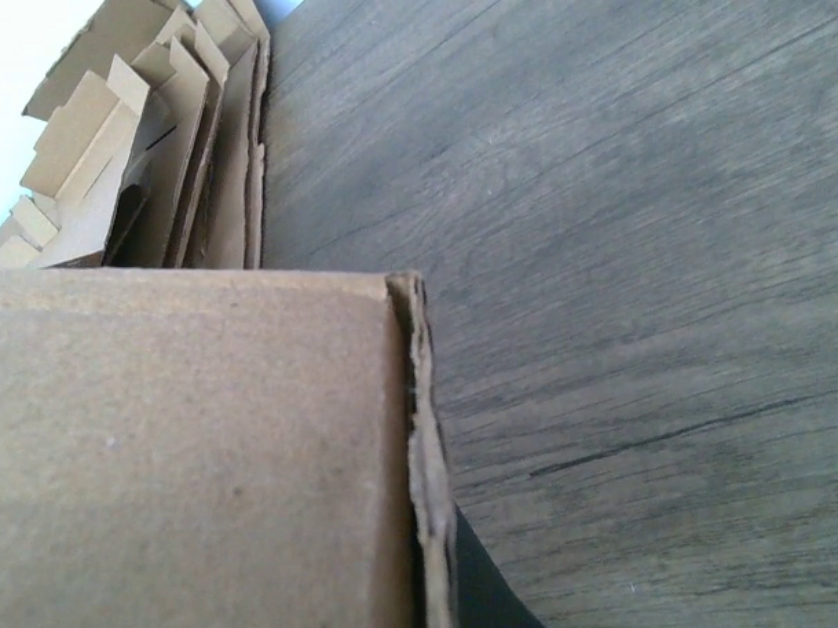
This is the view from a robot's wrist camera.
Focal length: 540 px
Question: the 3d offset from hand to the paper box @ (202, 467) in hand frame
(Unit: cm) Positive means right and down and forward.
Answer: (-2.7, -2.5, -1.6)

